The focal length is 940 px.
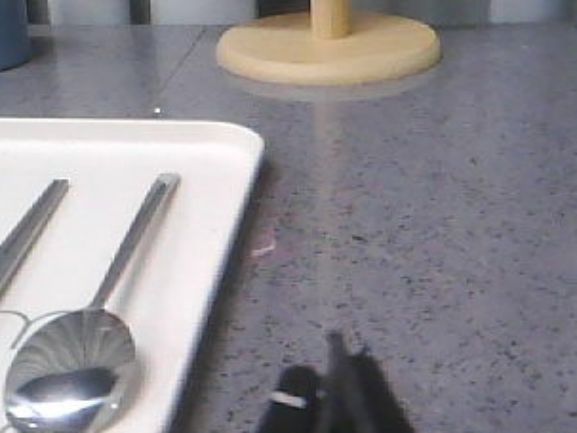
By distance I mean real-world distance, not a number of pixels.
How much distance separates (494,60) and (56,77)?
0.916 ft

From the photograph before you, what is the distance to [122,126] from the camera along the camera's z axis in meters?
0.47

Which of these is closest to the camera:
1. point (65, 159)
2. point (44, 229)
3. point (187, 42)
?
point (44, 229)

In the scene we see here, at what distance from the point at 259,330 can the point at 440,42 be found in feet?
1.25

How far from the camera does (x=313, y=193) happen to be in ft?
1.36

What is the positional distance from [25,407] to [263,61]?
0.34m

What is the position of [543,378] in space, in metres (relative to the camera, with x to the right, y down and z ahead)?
(0.077, 0.049, 0.284)

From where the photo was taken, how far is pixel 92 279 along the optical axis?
349 millimetres

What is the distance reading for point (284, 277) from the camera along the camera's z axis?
34.7 centimetres

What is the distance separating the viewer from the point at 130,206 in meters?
0.40

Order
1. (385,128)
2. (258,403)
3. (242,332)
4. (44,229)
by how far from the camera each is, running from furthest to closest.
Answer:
(385,128) > (44,229) > (242,332) > (258,403)

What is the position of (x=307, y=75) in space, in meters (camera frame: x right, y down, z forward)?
(0.011, -0.085, 0.561)

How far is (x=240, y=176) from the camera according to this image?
428mm

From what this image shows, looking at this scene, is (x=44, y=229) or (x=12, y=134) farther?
(x=12, y=134)

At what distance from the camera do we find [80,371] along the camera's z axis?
284mm

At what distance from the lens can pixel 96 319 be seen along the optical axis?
11.79 inches

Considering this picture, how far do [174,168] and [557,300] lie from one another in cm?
19.4

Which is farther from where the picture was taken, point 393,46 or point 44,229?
point 393,46

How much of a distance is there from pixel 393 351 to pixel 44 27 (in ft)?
1.63

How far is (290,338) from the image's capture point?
1.016 ft

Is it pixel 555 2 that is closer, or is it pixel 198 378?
pixel 198 378

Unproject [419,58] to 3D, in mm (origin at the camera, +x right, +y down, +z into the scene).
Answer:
(82, -99, 582)

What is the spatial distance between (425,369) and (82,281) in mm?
133
